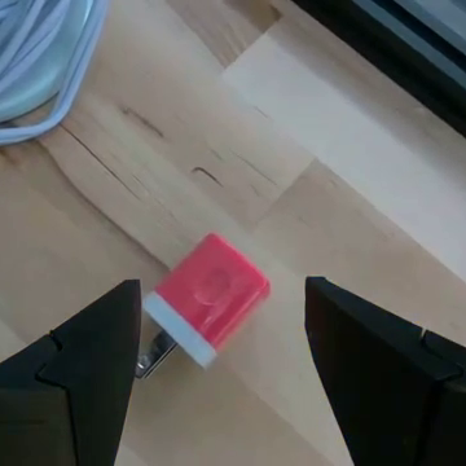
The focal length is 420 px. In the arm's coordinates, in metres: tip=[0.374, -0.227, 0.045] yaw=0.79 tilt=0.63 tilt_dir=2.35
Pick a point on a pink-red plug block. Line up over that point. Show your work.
Pink-red plug block: at (212, 290)
Going straight down, the gripper lands at: (225, 307)
Gap right in the picture ≈ -0.004 m
Gap up in the picture ≈ 0.005 m
Picture right, in the arm's axes = (cos(yaw), sin(yaw)) = (cos(0.79), sin(0.79)) = (0.704, 0.710)
Picture up, in the arm's axes = (-sin(yaw), cos(yaw)) = (-0.710, 0.704)
Move = gap right × picture right + gap up × picture up = -0.004 × (0.704, 0.710) + 0.005 × (-0.710, 0.704) = (-0.006, 0.001) m
Target = tip + move = (0.374, -0.227) + (-0.006, 0.001) = (0.368, -0.226) m
Distance to move = √((-0.006)² + 0.001²) = 0.006 m
Already lined up (within 0.02 m)? 0.006 < 0.02, so yes
